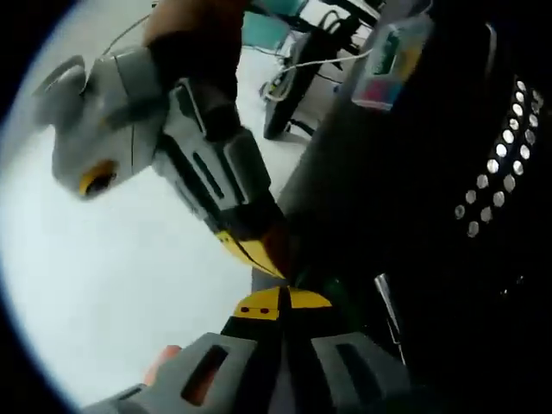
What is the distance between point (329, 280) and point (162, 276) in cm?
36.8

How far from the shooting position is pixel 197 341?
49 millimetres

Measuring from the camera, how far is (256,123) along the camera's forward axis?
1.014 metres

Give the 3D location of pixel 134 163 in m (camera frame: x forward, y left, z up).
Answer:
(0.078, 0.084, 0.025)

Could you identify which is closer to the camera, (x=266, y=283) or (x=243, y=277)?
(x=266, y=283)

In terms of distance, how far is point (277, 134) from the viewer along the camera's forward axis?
0.945 m

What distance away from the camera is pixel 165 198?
445mm

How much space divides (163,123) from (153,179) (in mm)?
516

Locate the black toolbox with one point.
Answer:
[431,285]

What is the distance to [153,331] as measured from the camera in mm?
224

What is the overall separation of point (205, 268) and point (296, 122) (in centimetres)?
89.2

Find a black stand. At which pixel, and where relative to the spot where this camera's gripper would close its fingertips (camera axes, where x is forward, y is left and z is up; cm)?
(297, 87), offset (62.9, -9.0, 63.4)

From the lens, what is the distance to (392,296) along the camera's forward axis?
6.3cm

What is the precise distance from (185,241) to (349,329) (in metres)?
0.424

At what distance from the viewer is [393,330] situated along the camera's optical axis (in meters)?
0.053

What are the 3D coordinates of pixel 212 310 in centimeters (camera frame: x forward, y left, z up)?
(31.4, 13.9, -21.3)

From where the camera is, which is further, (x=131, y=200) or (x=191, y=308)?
(x=131, y=200)

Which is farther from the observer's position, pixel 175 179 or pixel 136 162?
pixel 175 179

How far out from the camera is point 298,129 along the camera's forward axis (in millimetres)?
1035
